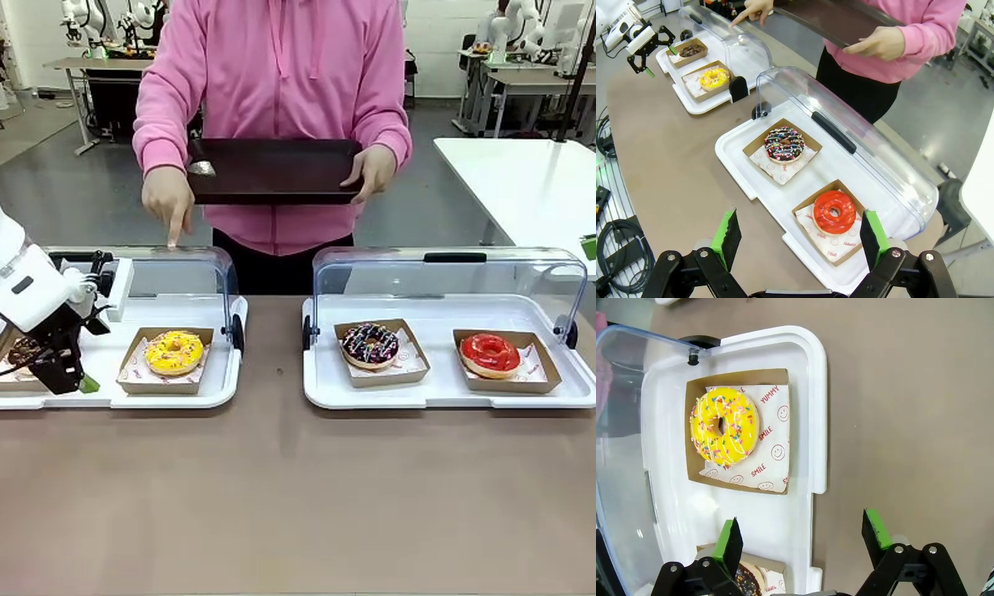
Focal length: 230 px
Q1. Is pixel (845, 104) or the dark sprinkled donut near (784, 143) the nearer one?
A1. pixel (845, 104)

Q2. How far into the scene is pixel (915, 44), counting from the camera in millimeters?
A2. 390

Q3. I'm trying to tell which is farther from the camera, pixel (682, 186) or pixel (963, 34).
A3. pixel (963, 34)

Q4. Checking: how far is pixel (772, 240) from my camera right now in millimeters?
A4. 437

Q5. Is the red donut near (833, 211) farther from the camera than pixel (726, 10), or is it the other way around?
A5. pixel (726, 10)

